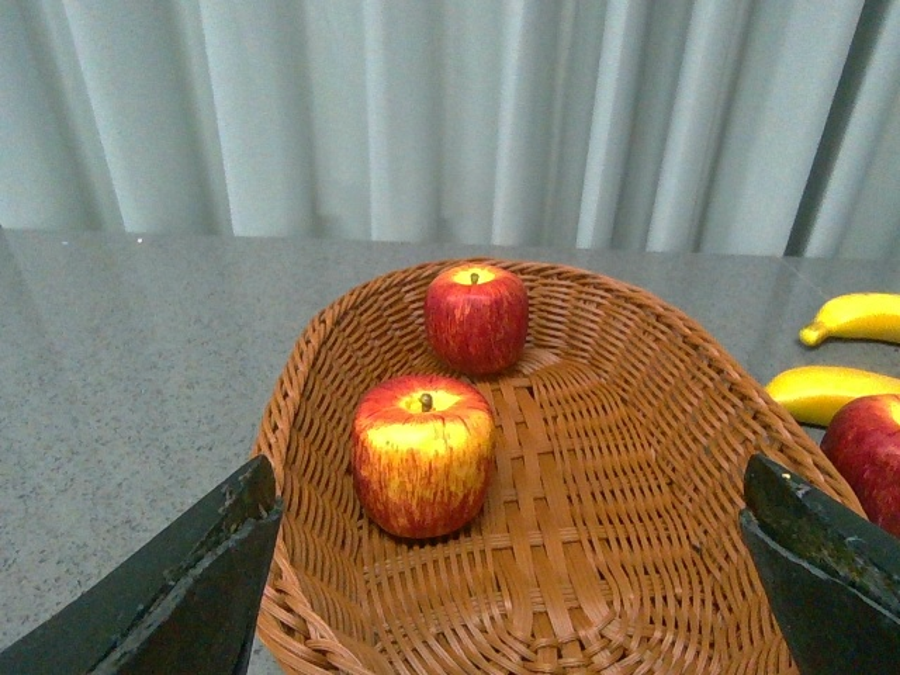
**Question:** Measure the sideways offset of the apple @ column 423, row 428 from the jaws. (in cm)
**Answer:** Left 2.0 centimetres

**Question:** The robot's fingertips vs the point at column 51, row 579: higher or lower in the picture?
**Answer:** Higher

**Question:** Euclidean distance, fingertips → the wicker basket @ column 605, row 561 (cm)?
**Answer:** Approximately 18.0 centimetres

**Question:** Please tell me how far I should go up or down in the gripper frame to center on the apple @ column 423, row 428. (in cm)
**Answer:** Down 8.0 centimetres

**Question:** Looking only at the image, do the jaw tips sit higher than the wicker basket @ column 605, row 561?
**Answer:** Yes

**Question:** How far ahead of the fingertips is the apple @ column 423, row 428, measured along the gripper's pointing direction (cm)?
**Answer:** Approximately 11.2 centimetres

